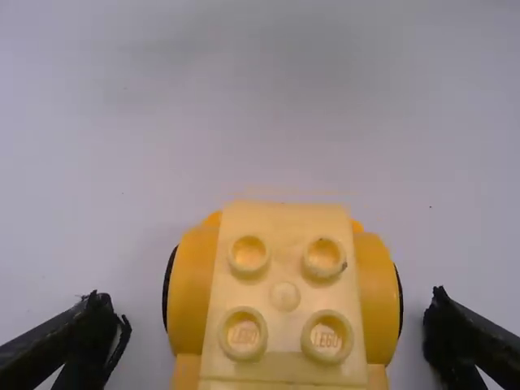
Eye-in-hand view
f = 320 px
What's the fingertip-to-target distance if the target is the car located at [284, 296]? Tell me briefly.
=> Distance from the claw tips to the car located at [284, 296] is estimated at 3.1 centimetres.
